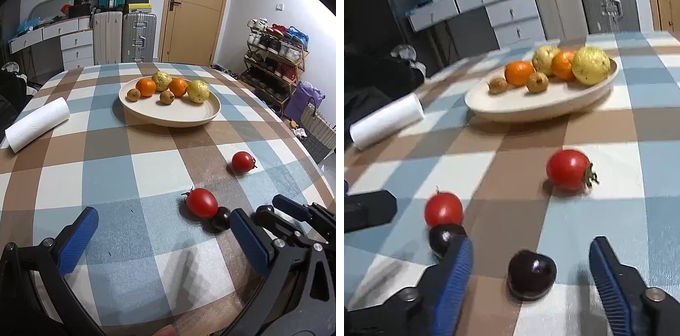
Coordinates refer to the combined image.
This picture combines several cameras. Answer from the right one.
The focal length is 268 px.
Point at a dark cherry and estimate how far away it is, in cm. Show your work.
Position in the image: (531, 274)
Edge pixels: (507, 271), (553, 284)
Size in the image = √((553 − 507)² + (284 − 271)²) = 48 px
Real size ≈ 2.4 cm
Depth = focal length × real size / size in the image = 268 × 2.4 / 48 = 13.4 cm
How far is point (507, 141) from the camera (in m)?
0.264
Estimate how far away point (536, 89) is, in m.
0.320
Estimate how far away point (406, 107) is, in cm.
36.6
